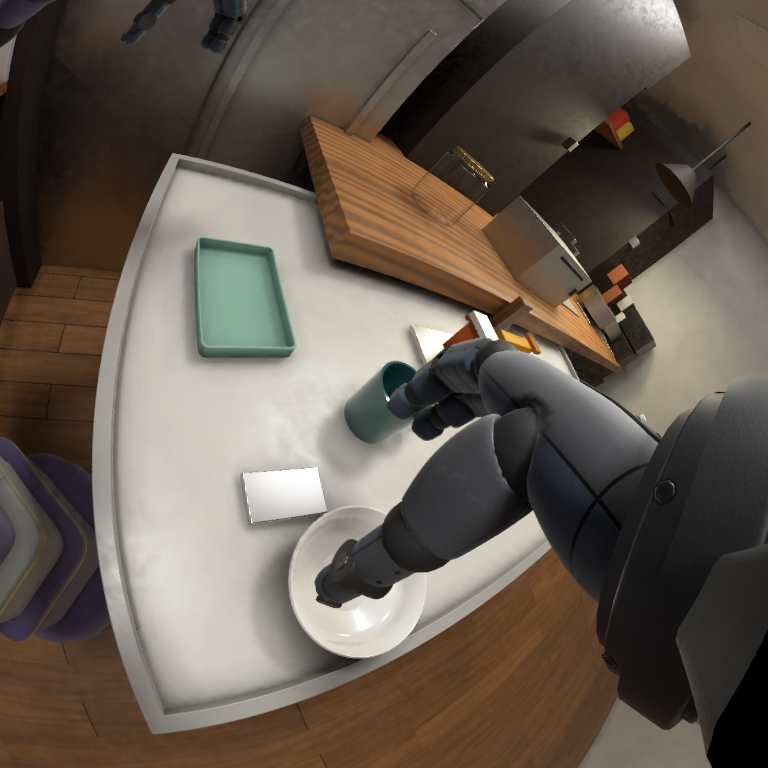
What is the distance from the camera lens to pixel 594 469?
0.047 m

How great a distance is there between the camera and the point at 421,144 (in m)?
1.168

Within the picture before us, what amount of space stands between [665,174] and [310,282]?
2231 millimetres

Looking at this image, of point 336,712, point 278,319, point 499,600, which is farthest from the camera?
point 499,600

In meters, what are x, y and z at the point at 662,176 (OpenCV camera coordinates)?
(1.751, -1.305, 1.236)

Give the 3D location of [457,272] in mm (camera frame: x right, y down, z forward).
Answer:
(186, -282, 785)

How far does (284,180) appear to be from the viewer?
108.6cm

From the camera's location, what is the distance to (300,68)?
2.258ft

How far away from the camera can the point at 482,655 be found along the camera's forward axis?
128.5 cm

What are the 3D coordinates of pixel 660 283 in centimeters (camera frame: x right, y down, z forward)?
(258.9, -94.1, 221.2)

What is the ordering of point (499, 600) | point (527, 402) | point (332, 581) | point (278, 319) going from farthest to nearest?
point (499, 600) > point (278, 319) > point (332, 581) > point (527, 402)

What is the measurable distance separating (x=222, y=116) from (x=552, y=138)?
1506mm

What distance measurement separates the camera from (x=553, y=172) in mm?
2339

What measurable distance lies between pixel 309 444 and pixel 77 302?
1391 millimetres

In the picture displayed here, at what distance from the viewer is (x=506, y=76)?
875 mm

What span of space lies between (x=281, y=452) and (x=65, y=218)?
1.443 meters

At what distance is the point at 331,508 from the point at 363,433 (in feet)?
0.384

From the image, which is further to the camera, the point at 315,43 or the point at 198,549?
the point at 315,43

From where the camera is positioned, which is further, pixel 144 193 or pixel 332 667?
pixel 144 193

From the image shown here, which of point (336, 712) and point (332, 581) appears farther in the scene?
point (336, 712)

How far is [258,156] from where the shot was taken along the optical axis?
3.125 feet

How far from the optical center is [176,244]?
0.433 metres

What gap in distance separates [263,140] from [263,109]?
0.417 ft
